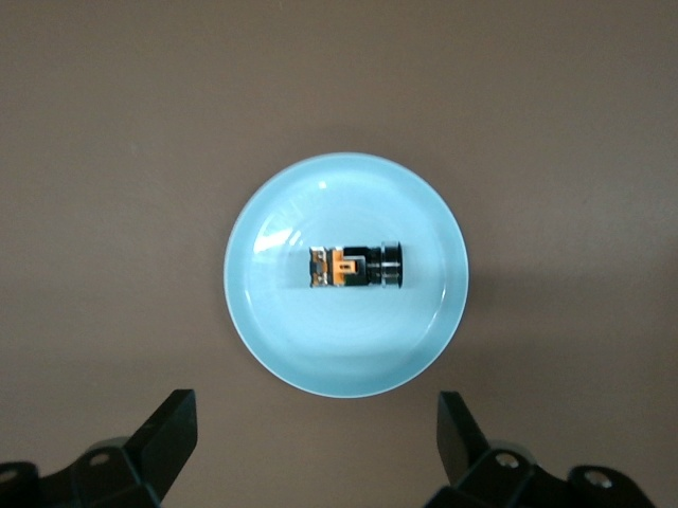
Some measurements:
Looking from the camera, how much further away is the switch near column 356, row 267 than the spot at column 449, row 474?
15.9 cm
What's the distance from my viewpoint to the spot at column 430, row 114?
33.3 cm
Depth comparison between the spot at column 210, row 282 and the spot at column 111, row 459: which is farther?
The spot at column 210, row 282
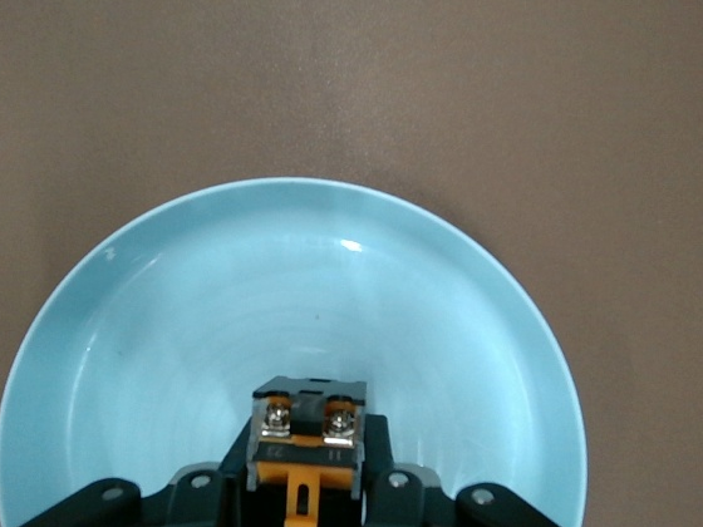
Looking from the camera, how much further away is the spot at column 225, row 330 than the switch near column 309, row 437?
3.6 cm
What's the distance from my viewpoint to the spot at column 264, row 261?
16.2 cm
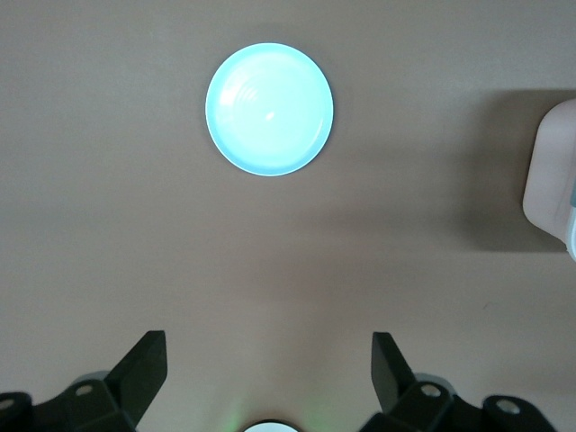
Looking from the camera, how much further away is the spot at column 491, row 346 than the empty light blue plate near column 269, row 108?
12.3 cm
What's the distance from my viewpoint to the white box near column 549, row 180?
48.2 cm
